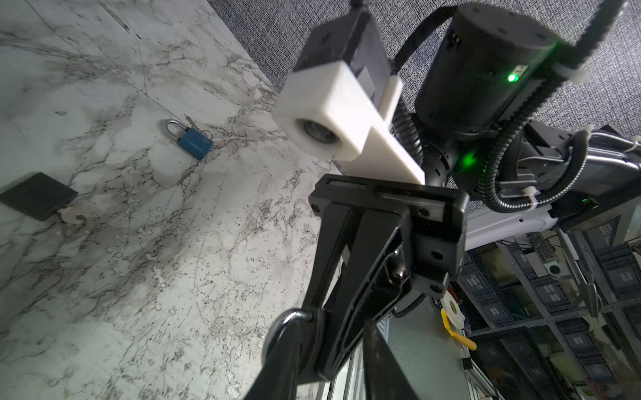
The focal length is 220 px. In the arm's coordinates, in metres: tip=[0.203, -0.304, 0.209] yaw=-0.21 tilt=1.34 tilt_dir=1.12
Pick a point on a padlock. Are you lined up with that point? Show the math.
Padlock: at (194, 143)
Going straight down, the gripper lands at: (306, 342)
Offset right in the image ≈ -0.086 m
Offset up in the image ≈ 0.255 m
Image right, in the arm's axes = (cos(yaw), sin(yaw)) = (cos(-0.21), sin(-0.21)) = (0.978, -0.208)
Image up, in the arm's axes = (-sin(yaw), cos(yaw)) = (0.208, 0.978)
Move = offset right × image right + offset up × image up = -0.086 × (0.978, -0.208) + 0.255 × (0.208, 0.978) = (-0.031, 0.267) m
New position = tip + move = (0.203, -0.304) + (-0.031, 0.267) = (0.172, -0.037) m
Length of the move = √((-0.031)² + 0.267²) = 0.269 m
Lined up (within 0.02 m)? 0.269 ≥ 0.02, so no
